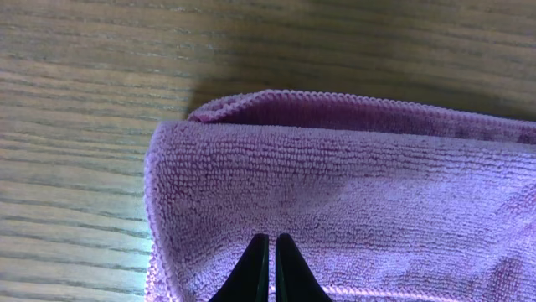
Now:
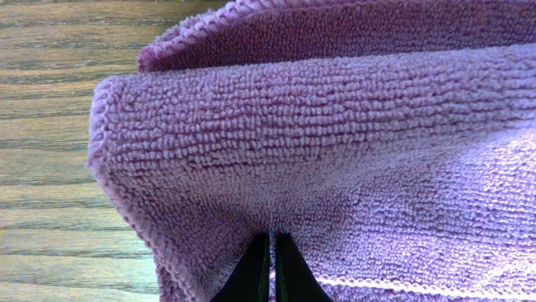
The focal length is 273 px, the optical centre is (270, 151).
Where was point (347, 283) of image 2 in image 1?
out of view
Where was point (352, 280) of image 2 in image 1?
out of view
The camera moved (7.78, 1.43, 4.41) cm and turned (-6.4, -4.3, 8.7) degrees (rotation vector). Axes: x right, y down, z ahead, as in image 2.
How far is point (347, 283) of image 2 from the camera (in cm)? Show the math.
In image 1: out of view, so can't triangulate
Estimated depth ~ 8.9 cm
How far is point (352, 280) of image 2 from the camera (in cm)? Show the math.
In image 1: out of view, so can't triangulate
Estimated depth ~ 8.8 cm
